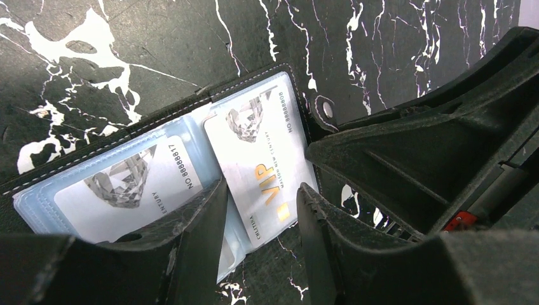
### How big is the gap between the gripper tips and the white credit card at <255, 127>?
approx. 3 centimeters

